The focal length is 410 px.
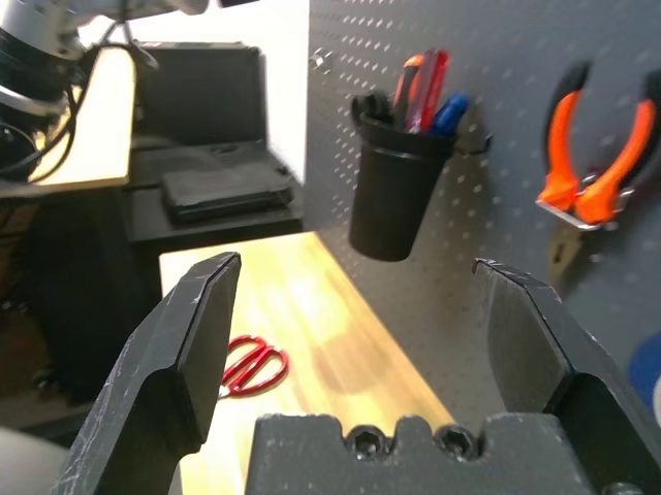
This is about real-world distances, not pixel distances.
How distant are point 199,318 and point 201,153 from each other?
151.1 centimetres

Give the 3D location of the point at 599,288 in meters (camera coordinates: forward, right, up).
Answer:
(0.271, 0.184, -0.029)

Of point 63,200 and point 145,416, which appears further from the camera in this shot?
point 63,200

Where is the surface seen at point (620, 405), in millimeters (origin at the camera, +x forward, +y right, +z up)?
(69, 51, -28)

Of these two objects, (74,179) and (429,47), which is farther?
(74,179)

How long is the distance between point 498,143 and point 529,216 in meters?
0.065

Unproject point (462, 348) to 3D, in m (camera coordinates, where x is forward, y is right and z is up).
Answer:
(0.421, 0.143, -0.107)

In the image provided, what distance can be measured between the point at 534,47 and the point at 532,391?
0.940ft

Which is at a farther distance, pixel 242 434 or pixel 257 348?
pixel 257 348

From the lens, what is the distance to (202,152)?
4.958ft

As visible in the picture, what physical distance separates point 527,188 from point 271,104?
128.2cm

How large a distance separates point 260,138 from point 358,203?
53.80 inches

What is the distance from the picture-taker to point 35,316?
0.940 m

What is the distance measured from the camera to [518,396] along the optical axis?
94 mm

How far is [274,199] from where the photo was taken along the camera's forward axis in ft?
3.667

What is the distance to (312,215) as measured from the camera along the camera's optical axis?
0.810 m

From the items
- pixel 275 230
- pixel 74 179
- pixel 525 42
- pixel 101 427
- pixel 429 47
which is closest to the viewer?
pixel 101 427

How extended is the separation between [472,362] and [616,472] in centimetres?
36.2

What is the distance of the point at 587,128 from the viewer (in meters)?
0.264

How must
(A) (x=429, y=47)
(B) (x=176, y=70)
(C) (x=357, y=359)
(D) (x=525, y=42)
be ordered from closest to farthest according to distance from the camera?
(D) (x=525, y=42) < (A) (x=429, y=47) < (C) (x=357, y=359) < (B) (x=176, y=70)

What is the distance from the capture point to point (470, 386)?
1.368 feet

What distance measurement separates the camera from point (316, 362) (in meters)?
0.519

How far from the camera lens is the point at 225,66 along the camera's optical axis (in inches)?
59.18
